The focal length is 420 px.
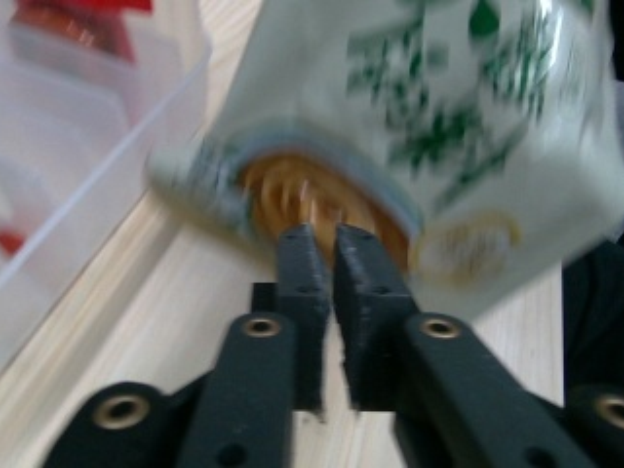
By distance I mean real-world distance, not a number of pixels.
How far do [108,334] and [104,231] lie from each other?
5.1cm

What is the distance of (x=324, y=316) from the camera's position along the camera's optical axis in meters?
0.078

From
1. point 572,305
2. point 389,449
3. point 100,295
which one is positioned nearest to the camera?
point 389,449

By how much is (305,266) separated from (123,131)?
0.489ft

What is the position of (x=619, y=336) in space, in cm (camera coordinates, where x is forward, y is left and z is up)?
(28.4, -19.8, -6.6)

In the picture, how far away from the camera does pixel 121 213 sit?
213 mm

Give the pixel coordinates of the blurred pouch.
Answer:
[457,125]

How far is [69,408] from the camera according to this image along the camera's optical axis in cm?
16.5

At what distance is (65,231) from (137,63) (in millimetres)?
100

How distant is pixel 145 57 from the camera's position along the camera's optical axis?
0.214 meters

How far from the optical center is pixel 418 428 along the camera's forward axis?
65mm

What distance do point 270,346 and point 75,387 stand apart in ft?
0.488

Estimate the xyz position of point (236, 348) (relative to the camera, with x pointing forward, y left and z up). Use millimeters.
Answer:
(63, 11, -17)

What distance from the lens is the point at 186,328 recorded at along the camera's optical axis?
191 millimetres

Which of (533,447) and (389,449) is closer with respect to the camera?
(533,447)

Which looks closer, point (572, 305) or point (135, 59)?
point (135, 59)

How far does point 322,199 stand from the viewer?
116 mm

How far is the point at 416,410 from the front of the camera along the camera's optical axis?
0.214 ft
